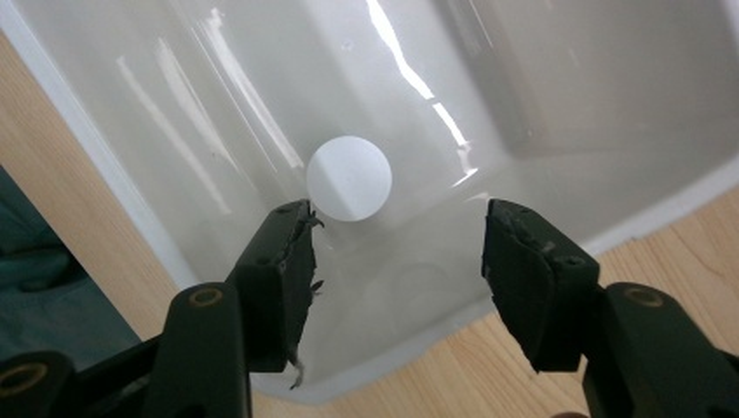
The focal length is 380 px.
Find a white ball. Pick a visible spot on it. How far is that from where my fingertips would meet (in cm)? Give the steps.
Where the fingertips would meet: at (398, 230), depth ≈ 11.2 cm
White ball: at (349, 178), depth ≈ 17.8 cm
Ahead = object depth − fingertip depth = 17.8 − 11.2 = 6.6 cm
Right of the fingertips ≈ -1.8 cm
Down from the fingertips ≈ -2.1 cm
Total distance = √(ahead² + right² + down²) = √(6.6² + (-1.8)² + (-2.1)²) = 7.2 cm
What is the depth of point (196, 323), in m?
0.062
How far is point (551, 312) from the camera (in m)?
0.071
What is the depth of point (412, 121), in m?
0.226
